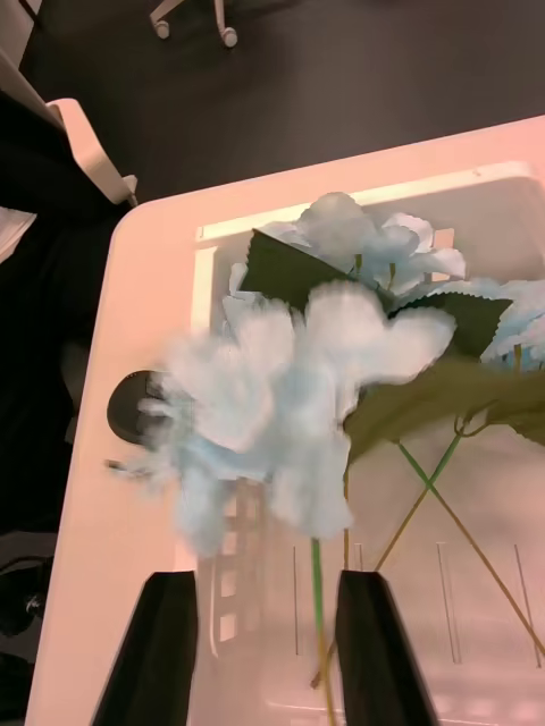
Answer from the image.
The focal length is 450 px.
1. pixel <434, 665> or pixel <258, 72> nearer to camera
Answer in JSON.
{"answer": "pixel <434, 665>"}
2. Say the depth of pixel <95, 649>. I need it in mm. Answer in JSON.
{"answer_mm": 370}
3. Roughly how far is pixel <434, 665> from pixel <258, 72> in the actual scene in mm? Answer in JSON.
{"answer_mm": 2093}
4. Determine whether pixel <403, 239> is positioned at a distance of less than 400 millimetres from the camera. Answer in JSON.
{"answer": true}
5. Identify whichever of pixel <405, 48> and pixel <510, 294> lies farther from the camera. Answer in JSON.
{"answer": "pixel <405, 48>"}
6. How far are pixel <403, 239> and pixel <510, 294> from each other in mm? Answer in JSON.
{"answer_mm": 73}
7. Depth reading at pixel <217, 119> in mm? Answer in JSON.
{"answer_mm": 1792}
